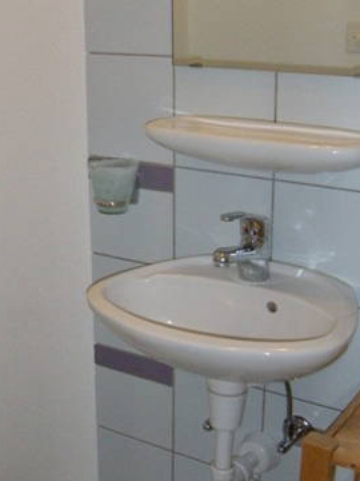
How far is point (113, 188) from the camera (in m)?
1.573
